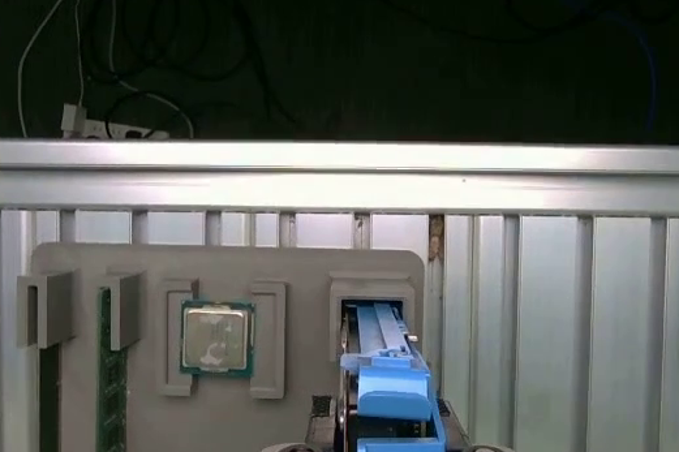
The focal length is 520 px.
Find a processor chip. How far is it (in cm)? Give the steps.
Location: (218, 331)
Edge pixels: (181, 336), (251, 339)
Size in the image = √((251 - 181)² + (339 - 336)²) = 70 px
Actual size ≈ 3.5 cm
Depth = focal length · actual size / size in the image = 520 · 3.5 / 70 = 26.0 cm
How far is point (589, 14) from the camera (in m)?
1.082
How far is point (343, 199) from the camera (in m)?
0.275
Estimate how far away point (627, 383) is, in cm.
27.8
